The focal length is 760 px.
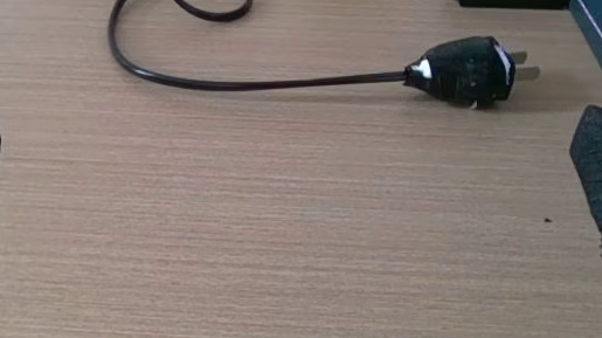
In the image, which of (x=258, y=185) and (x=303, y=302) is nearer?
(x=303, y=302)

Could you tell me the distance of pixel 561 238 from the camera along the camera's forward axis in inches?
10.60

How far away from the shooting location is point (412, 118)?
31.8 centimetres

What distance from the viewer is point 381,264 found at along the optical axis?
9.98 inches

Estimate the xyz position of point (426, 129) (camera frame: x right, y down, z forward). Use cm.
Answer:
(4.9, -1.6, 31.3)

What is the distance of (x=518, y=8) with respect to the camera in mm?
395

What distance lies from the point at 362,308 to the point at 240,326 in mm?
39

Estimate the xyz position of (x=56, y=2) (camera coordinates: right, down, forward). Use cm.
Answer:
(-12.8, -8.6, 38.0)

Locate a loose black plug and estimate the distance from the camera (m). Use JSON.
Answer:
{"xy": [464, 69], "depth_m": 0.311}

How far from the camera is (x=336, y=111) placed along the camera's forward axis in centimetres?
31.8

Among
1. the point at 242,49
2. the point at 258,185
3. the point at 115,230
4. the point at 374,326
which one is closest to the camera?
the point at 374,326

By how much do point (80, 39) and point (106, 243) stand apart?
14.0 cm

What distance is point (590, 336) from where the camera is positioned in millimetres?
236

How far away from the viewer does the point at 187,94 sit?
32.4 cm

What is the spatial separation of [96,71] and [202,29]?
60 millimetres

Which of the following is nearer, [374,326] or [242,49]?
[374,326]

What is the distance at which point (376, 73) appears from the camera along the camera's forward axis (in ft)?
1.053

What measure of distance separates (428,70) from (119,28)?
0.152m
